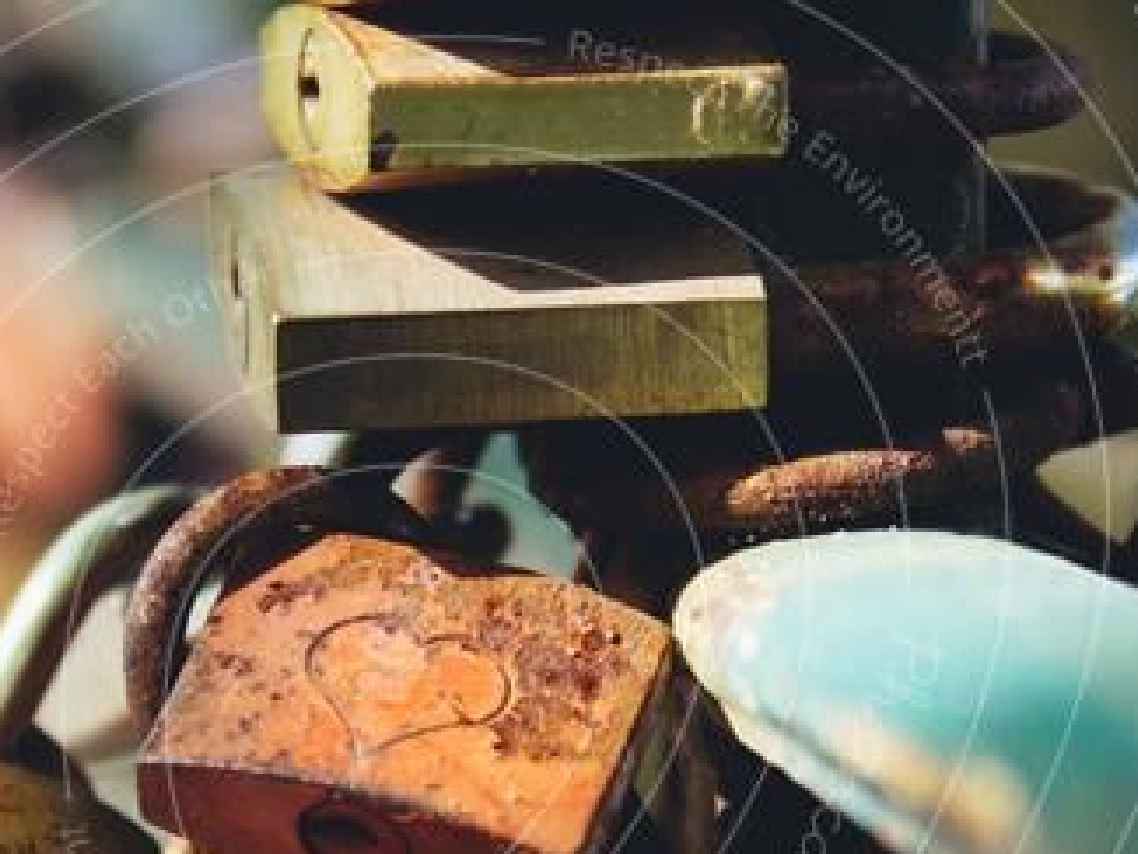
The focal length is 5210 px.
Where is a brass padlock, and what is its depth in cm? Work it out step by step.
Location: (607, 92)
Edge pixels: (264, 92), (1076, 92)
Apparent span = 1076 - 264 = 812 px
Real span ≈ 5.5 cm
Depth = focal length * real span / apparent span = 5210 * 5.5 / 812 = 35.3 cm
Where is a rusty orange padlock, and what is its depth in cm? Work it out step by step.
Location: (386, 701)
Edge pixels: (134, 610), (625, 792)
Apparent span = sqrt((625 - 134)^2 + (792 - 610)^2) = 524 px
Real span ≈ 3.5 cm
Depth = focal length * real span / apparent span = 5210 * 3.5 / 524 = 34.8 cm
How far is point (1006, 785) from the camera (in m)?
0.278
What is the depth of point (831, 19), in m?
0.365
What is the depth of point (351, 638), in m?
0.348
